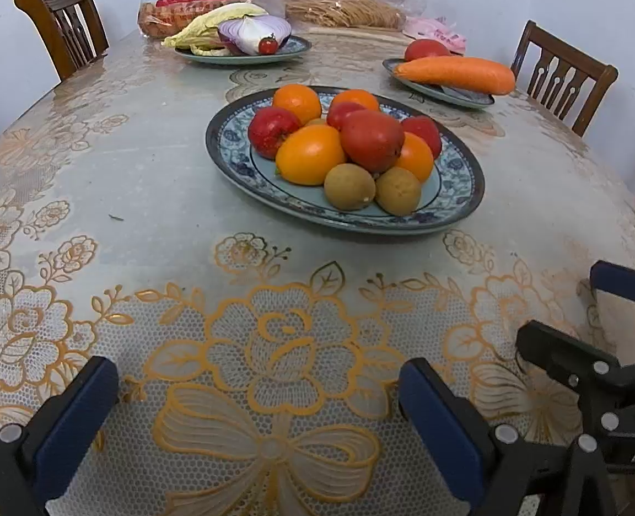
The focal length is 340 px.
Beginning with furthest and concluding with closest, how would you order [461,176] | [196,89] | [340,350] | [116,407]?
[196,89], [461,176], [340,350], [116,407]

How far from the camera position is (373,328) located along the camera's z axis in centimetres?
13.3

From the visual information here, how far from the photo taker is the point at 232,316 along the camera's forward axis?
12.8cm

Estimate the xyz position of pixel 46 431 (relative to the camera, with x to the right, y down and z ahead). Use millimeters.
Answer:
(-63, 43, 53)

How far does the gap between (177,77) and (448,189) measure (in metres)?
0.302

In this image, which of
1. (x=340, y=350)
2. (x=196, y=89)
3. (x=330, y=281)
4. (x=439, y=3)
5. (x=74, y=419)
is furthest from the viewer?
(x=439, y=3)

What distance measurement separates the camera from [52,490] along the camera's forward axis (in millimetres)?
45

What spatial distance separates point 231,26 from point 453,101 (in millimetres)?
263

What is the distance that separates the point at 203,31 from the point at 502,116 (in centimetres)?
38.8

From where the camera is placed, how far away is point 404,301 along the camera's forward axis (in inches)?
5.69

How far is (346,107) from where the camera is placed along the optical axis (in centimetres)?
17.2

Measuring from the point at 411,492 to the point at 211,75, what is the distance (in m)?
0.387

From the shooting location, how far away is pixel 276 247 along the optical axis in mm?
156

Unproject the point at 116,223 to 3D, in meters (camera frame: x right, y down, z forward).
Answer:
(-0.104, -0.019, 0.153)

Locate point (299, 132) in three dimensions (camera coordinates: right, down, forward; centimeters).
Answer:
(-0.8, -6.4, 16.4)

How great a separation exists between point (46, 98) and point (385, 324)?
1.458ft

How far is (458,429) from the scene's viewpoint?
0.071 meters

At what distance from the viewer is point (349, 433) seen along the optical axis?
0.339 feet

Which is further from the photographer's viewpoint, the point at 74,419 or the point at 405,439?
the point at 405,439

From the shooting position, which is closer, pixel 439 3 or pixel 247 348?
pixel 247 348

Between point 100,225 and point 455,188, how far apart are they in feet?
0.676

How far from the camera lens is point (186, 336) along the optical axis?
0.119 m

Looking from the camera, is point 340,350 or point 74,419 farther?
point 340,350
